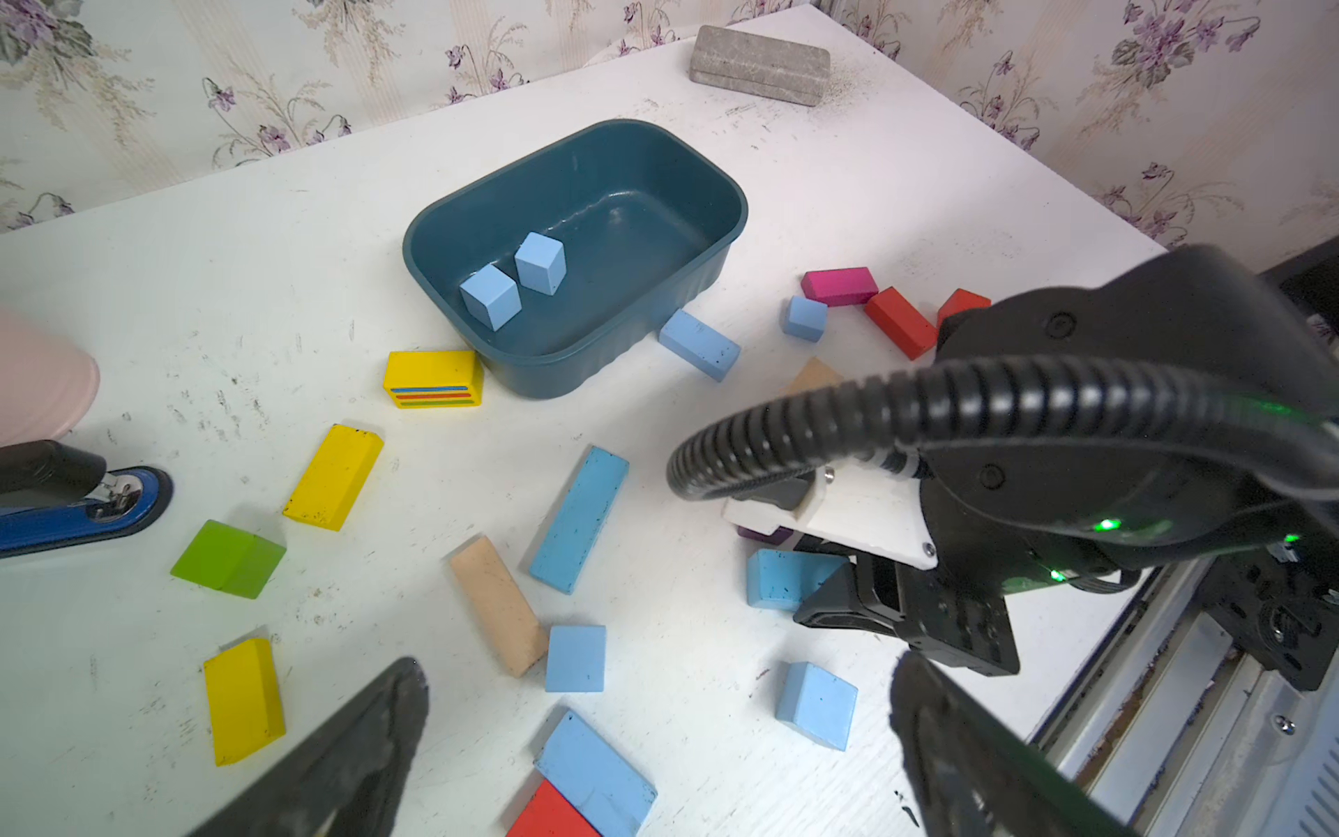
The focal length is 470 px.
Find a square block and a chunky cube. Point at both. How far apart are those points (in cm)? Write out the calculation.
Square block: pixel (575, 659), depth ≈ 24.8 cm
Chunky cube: pixel (817, 704), depth ≈ 24.8 cm
Offset across the image ≈ 13.0 cm
Depth offset = 24.8 − 24.8 = 0.0 cm
Total distance = √(offset across the image² + depth offset²) = √(13.0² + 0.0²) = 13.0 cm
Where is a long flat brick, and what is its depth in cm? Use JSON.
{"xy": [577, 517], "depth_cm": 29.8}
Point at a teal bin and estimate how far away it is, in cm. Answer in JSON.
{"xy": [579, 155], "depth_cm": 40.6}
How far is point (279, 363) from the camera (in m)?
0.34
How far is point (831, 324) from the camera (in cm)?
40.9
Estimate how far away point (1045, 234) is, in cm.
49.2
